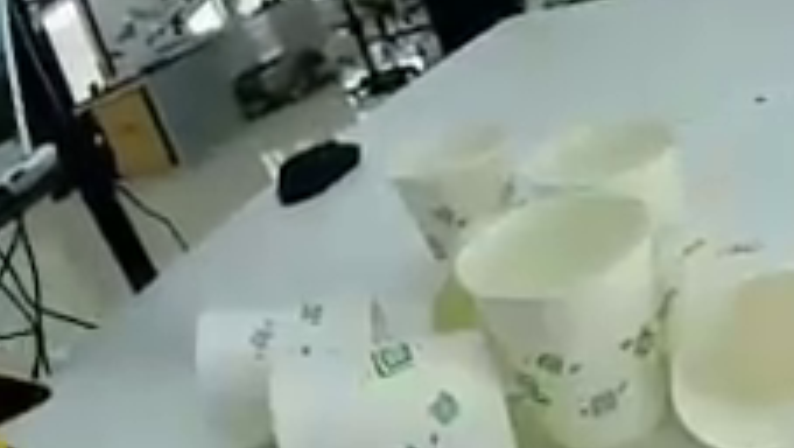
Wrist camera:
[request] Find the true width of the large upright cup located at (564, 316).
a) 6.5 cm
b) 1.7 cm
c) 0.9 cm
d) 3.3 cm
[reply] a
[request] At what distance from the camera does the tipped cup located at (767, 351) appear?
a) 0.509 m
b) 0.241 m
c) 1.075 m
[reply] b
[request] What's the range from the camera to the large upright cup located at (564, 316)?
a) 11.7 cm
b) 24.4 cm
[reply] b
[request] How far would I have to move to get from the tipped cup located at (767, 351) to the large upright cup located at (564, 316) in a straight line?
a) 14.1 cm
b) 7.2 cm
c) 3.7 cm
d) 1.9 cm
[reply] b
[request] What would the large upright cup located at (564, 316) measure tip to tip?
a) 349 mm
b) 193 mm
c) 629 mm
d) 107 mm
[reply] d
